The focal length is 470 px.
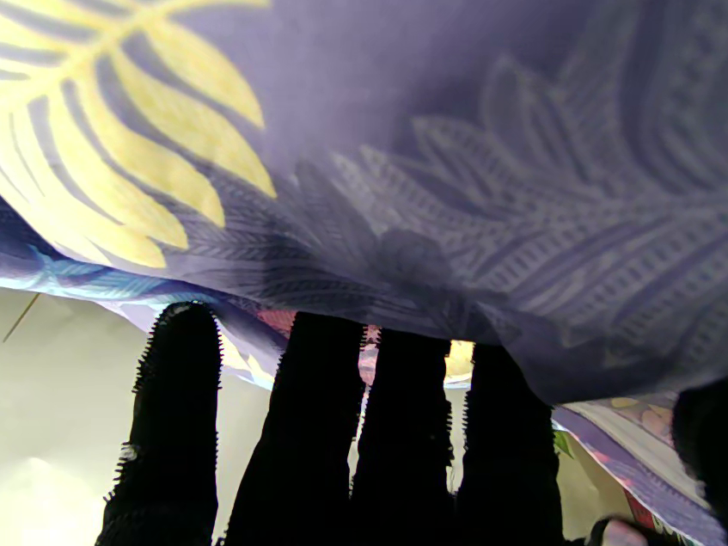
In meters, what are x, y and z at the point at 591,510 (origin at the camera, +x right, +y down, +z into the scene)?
(0.459, 0.477, 0.943)

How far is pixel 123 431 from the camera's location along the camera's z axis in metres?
0.581

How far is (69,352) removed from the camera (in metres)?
0.571

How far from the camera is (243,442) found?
69.8cm

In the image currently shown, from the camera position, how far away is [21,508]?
20.13 inches

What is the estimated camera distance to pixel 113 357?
598 mm

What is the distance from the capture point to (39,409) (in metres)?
0.538

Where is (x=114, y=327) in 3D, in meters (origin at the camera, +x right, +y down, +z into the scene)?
(-0.321, 0.070, 0.609)

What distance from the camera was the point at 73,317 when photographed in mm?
583

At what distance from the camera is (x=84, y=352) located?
0.580 m

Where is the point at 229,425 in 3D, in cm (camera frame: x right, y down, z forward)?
(-19.5, 22.0, 68.7)

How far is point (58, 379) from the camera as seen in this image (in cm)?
55.7
